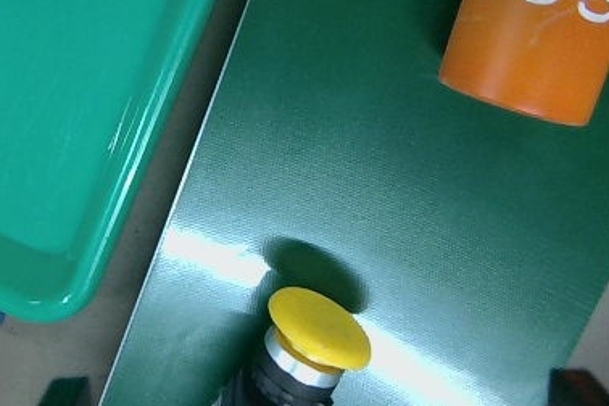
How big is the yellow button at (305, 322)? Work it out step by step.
Actual span ≈ 3.8 cm
Edges: (269, 305), (370, 355)
Span in pixels = √((370 − 269)² + (355 − 305)²) = 113 px
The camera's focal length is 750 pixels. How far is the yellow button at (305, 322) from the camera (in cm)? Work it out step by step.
Distance = focal length × actual span / span in pixels = 750 × 3.8 / 113 = 25.2 cm
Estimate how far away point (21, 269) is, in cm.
33.6
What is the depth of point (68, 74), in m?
0.326
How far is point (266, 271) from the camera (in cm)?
26.8
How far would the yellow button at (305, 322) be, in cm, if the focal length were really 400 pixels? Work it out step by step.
Distance = focal length × actual span / span in pixels = 400 × 3.8 / 113 = 13.5 cm
